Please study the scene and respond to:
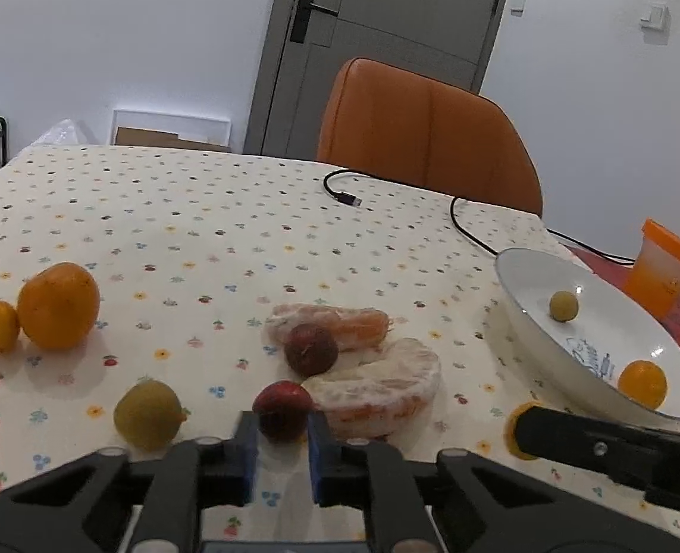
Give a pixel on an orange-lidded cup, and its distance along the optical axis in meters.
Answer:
(666, 265), 0.443 meters

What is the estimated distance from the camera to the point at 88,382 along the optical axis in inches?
6.60

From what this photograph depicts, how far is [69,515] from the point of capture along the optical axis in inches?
2.22

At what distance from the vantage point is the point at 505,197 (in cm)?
77.0

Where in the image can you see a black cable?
(454,218)

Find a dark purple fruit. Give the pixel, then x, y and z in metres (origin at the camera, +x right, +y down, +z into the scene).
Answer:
[311,349], at (-0.013, 0.034, 0.207)

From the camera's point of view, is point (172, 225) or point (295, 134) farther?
point (295, 134)

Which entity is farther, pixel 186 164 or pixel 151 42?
pixel 151 42

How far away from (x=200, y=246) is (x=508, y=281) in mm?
228

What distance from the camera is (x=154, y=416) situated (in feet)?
0.472

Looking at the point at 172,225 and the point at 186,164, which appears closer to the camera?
the point at 172,225

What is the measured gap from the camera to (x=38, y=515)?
53 millimetres

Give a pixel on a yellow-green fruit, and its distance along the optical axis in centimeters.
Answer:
(146,415), 14.3 centimeters

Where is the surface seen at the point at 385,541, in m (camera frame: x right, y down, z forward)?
(0.008, 0.041, 0.061)

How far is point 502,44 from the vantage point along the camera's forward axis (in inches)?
60.74

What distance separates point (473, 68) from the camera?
1656mm

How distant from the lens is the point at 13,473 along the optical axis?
0.117 metres

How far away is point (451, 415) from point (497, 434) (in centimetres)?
2.7

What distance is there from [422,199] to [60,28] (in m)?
1.554

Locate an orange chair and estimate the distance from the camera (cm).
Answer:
(427,139), 72.7 cm

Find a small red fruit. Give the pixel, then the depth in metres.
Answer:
(283,411), 0.167 metres

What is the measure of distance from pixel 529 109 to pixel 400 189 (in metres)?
1.158

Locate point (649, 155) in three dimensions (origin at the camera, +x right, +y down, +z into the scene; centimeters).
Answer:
(80.6, -32.8, 90.8)
